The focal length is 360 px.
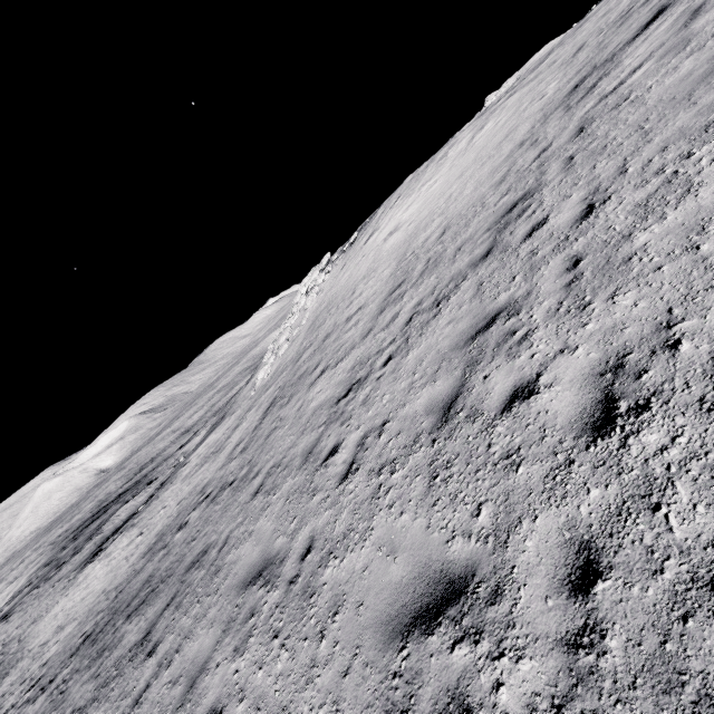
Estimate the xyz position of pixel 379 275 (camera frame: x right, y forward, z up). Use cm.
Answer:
(89, 1390, 319)

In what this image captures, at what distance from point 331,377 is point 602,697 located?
8.89m

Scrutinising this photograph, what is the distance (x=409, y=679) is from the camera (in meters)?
3.02

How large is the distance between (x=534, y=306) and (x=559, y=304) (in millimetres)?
420

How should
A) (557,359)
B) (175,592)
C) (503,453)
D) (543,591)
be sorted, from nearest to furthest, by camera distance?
1. (543,591)
2. (503,453)
3. (557,359)
4. (175,592)

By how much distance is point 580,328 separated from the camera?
13.8ft

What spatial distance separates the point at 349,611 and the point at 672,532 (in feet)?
10.7

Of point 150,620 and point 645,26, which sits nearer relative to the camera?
point 150,620

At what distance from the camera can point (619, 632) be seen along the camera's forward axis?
87.7 inches

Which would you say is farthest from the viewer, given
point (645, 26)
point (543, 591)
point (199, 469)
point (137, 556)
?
point (199, 469)

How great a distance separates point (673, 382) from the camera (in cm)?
298

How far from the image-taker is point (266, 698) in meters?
4.16

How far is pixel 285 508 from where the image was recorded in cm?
726

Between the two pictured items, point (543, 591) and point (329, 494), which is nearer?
point (543, 591)

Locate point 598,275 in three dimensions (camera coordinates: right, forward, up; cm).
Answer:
(311, 459, 105)

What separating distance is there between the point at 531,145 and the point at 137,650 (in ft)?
54.5

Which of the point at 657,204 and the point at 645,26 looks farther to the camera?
the point at 645,26

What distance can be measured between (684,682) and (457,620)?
5.02ft

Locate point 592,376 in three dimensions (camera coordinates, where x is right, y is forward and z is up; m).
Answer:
(2.40, 3.62, -0.20)

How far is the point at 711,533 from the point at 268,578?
230 inches

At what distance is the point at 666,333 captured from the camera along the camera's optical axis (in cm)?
332

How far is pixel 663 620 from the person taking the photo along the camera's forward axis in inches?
83.3

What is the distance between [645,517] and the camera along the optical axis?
2.51m
